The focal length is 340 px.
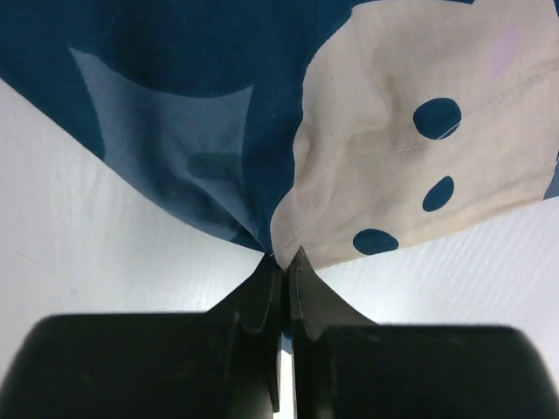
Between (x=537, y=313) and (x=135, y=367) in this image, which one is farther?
(x=537, y=313)

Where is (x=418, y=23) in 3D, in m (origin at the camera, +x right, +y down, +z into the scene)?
(0.042, -0.059, 0.106)

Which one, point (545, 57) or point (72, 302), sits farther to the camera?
point (72, 302)

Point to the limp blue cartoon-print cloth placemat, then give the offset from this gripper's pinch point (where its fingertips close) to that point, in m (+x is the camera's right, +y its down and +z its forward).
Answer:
(202,114), offset (-0.029, -0.052, -0.032)

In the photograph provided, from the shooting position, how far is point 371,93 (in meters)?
0.116

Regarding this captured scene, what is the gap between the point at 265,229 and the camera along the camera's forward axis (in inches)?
5.26

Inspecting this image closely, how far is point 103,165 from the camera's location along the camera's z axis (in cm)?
12.3

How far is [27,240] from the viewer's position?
137mm

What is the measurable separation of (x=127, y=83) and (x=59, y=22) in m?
0.024

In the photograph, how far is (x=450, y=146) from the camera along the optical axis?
0.126 metres

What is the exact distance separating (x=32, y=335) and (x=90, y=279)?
5.15 inches

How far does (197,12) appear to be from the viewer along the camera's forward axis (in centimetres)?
10.1

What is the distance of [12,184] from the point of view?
0.125 meters

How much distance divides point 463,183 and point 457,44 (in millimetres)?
52

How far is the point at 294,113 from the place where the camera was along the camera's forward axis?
0.119 meters

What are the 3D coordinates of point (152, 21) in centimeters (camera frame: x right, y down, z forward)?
(-4.0, -5.7, 10.2)

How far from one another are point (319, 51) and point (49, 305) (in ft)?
0.522

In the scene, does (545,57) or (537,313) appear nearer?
(545,57)
